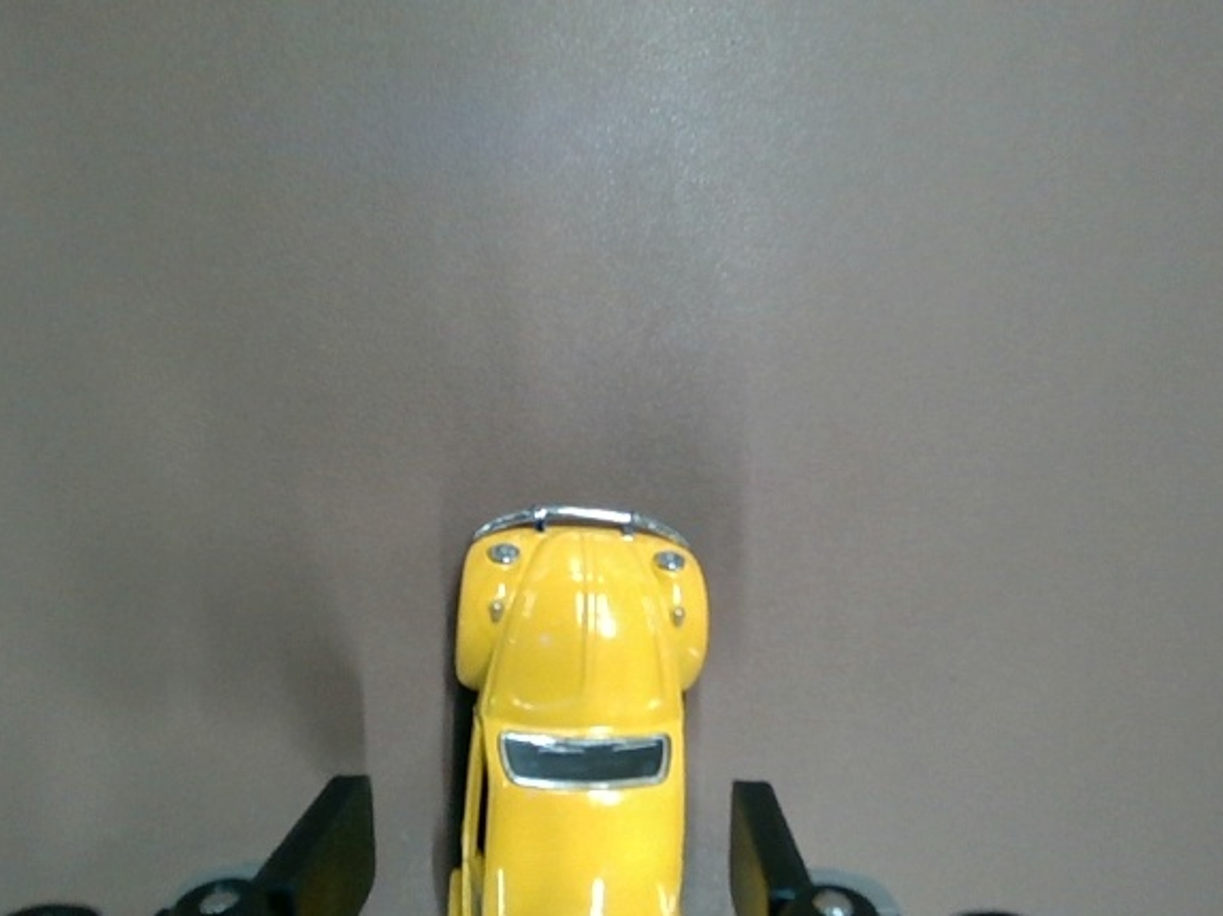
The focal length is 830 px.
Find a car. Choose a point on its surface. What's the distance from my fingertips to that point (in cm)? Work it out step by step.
Where the fingertips would meet: at (558, 814), depth ≈ 16.4 cm
Car: at (576, 767), depth ≈ 13.6 cm
Ahead = object depth - fingertip depth = 13.6 - 16.4 = -2.8 cm
Right of the fingertips ≈ 0.5 cm
Down from the fingertips ≈ -1.8 cm
Distance = sqrt(ahead^2 + right^2 + down^2) = sqrt((-2.8)^2 + 0.5^2 + (-1.8)^2) = 3.4 cm
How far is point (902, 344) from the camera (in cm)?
17.5
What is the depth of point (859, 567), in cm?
17.8
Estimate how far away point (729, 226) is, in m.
0.167
